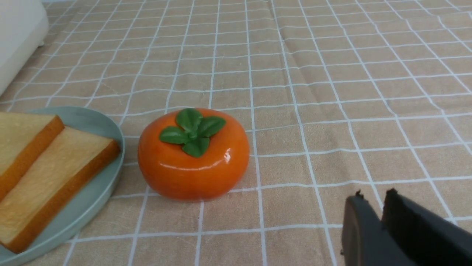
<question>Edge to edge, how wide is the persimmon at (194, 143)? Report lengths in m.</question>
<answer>0.086</answer>
